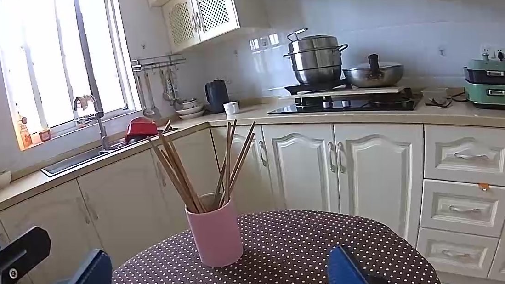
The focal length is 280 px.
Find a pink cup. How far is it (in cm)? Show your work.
Pixel: (217, 235)
Edges: (194, 240), (239, 231)
Span in pixels = √((239 − 194)² + (240 − 231)²) = 46 px
Actual span ≈ 7.6 cm
Distance from the camera = focal length × actual span ÷ span in pixels = 280 × 7.6 ÷ 46 = 46.3 cm
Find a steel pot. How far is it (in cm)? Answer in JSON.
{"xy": [314, 56], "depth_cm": 126.4}
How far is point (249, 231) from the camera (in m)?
0.561
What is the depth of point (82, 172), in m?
1.188
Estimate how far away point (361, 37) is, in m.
1.332
